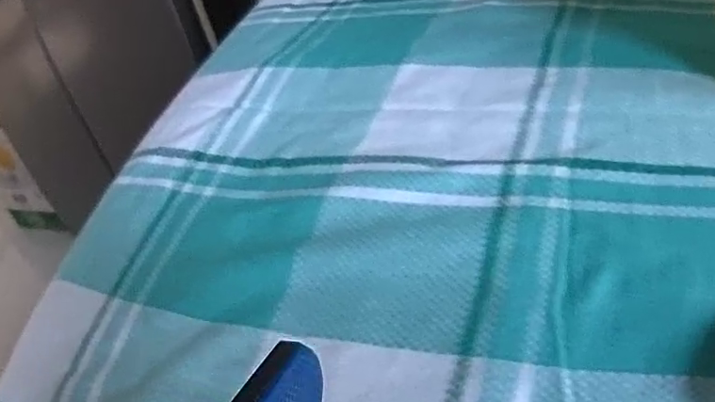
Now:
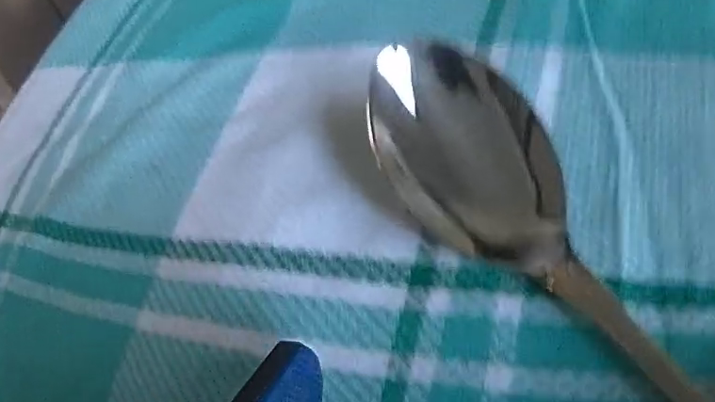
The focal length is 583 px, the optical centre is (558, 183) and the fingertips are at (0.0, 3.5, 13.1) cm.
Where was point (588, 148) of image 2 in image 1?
out of view
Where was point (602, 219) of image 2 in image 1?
out of view
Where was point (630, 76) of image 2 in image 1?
[596, 397]
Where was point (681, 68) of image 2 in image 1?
[644, 386]
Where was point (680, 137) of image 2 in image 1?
out of view
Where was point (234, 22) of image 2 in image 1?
[237, 286]
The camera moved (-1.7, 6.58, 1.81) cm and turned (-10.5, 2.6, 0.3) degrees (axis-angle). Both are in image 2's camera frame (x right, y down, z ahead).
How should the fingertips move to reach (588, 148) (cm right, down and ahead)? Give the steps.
In image 1: out of view, so can't triangulate
Estimated depth ≈ 15.1 cm
Right of the camera = (x − centre x) × depth / focal length = (588 − 558) × 15.1 / 583 = 0.8 cm
Down from the camera = (y − centre y) × depth / focal length = (148 − 183) × 15.1 / 583 = -0.9 cm
Offset = (right, down, depth) − fingertips = (0.8, -0.9, 15.1) − (0.0, 3.5, 13.1) = (0.8, -4.4, 2.0) cm
If I closed now, would that point be between the fingertips? no
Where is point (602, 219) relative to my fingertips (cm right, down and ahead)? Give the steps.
In image 1: out of view, so can't triangulate
Estimated depth ≈ 13.8 cm
Right of the camera = (x − centre x) × depth / focal length = (602 − 558) × 13.8 / 583 = 1.0 cm
Down from the camera = (y − centre y) × depth / focal length = (219 − 183) × 13.8 / 583 = 0.9 cm
Offset = (right, down, depth) − fingertips = (1.0, 0.9, 13.8) − (0.0, 3.5, 13.1) = (1.0, -2.6, 0.7) cm
If I closed now, would that point be between the fingertips? no
